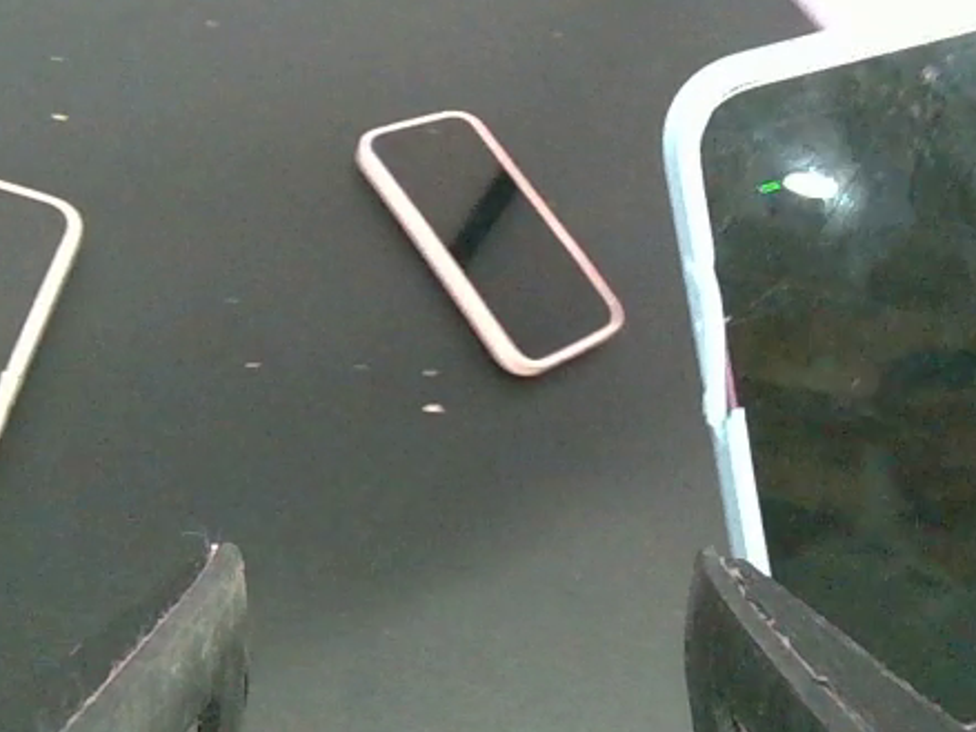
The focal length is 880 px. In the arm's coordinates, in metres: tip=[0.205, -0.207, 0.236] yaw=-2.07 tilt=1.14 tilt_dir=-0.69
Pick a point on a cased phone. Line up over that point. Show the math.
Cased phone: pixel (905, 366)
Spot straight below the gripper: below the image
Offset right in the image ≈ 0.087 m
Offset up in the image ≈ 0.057 m
Image right, in the arm's axes = (cos(yaw), sin(yaw)) = (cos(-2.07), sin(-2.07)) = (-0.479, -0.878)
Image up, in the arm's axes = (-sin(yaw), cos(yaw)) = (0.878, -0.479)
Move = offset right × image right + offset up × image up = 0.087 × (-0.479, -0.878) + 0.057 × (0.878, -0.479) = (0.008, -0.104) m
New position = tip + move = (0.205, -0.207) + (0.008, -0.104) = (0.213, -0.311) m
Length of the move = √(0.008² + (-0.104)²) = 0.104 m
Already lined up (within 0.02 m)? 0.104 ≥ 0.02, so no
